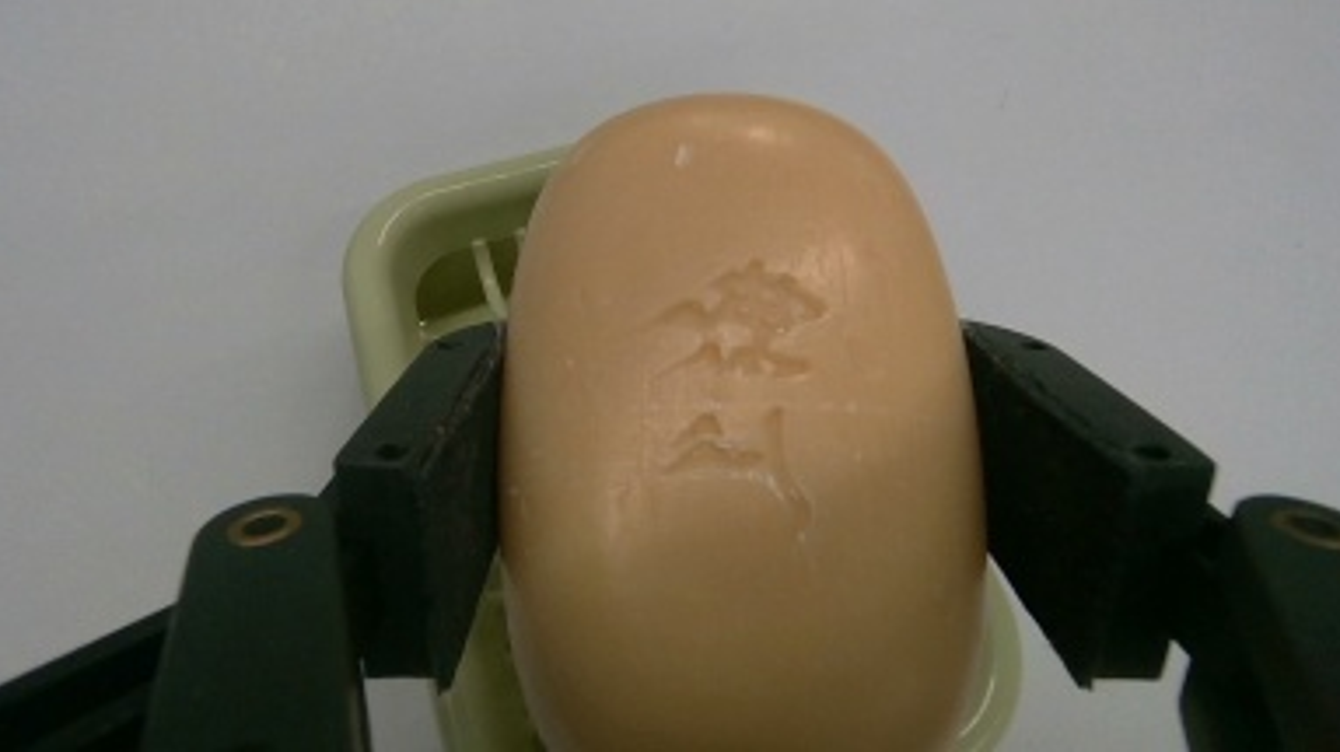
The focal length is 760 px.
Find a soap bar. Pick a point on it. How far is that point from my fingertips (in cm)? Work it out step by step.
Where the fingertips would meet: pixel (715, 383), depth ≈ 11.4 cm
Soap bar: pixel (746, 522), depth ≈ 7.2 cm
Ahead = object depth - fingertip depth = 7.2 - 11.4 = -4.2 cm
Right of the fingertips ≈ -0.1 cm
Down from the fingertips ≈ 1.1 cm
Total distance = √(ahead² + right² + down²) = √((-4.2)² + (-0.1)² + 1.1²) = 4.3 cm
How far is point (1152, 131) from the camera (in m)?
0.206
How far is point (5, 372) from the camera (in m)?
0.156
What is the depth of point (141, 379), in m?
0.157
